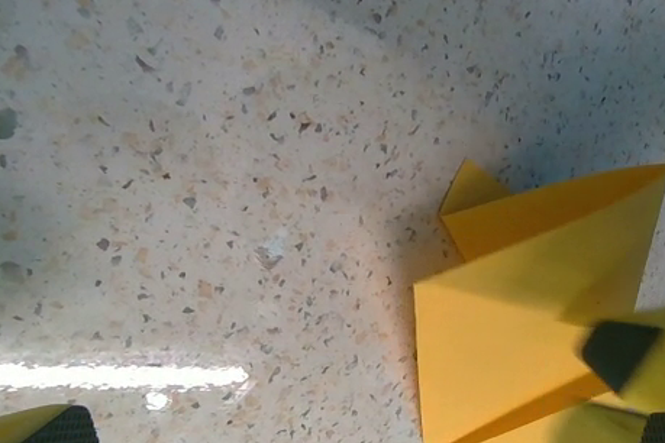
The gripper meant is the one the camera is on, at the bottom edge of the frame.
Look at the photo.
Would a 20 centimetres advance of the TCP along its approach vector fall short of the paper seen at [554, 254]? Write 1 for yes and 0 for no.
0
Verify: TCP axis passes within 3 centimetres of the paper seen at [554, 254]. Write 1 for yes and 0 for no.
0
